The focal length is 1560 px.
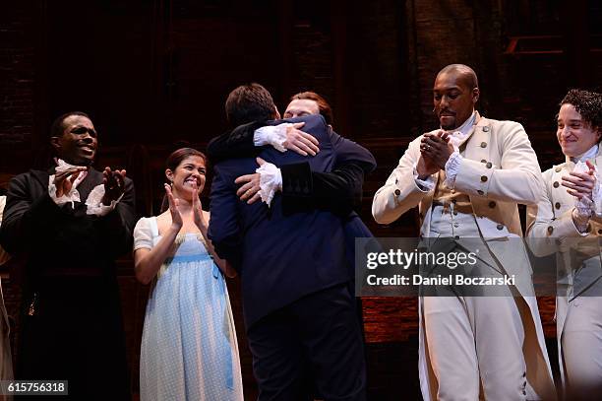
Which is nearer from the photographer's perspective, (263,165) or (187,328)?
(263,165)

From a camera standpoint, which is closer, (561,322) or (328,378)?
(328,378)

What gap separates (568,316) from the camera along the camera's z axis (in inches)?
291

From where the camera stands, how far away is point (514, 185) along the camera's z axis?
691cm

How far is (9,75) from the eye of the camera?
17.7 m

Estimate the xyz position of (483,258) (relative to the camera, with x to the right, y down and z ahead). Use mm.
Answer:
(818, 260, 6992)

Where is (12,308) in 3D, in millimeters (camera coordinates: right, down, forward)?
(-3051, 1143, 16484)

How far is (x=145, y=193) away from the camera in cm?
1516

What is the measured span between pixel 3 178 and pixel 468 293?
9.25 meters

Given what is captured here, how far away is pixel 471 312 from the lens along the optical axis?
6.87 m

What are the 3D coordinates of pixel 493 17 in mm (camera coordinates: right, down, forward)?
(2186, -2080, 17734)

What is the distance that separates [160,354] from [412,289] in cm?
135

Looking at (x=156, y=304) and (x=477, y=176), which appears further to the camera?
(x=156, y=304)

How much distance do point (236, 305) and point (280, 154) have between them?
875cm

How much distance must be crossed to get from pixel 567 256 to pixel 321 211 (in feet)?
5.47

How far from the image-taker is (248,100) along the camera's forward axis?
666cm

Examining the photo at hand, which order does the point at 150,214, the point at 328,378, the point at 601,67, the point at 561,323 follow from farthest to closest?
the point at 601,67 → the point at 150,214 → the point at 561,323 → the point at 328,378

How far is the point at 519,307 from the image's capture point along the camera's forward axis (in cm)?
696

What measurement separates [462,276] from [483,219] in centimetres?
32

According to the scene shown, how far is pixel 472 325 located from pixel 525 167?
0.77 metres

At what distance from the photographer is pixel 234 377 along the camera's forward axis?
8.03 m

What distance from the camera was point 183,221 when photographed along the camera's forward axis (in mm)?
8781

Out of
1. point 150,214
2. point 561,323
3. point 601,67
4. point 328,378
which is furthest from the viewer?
point 601,67
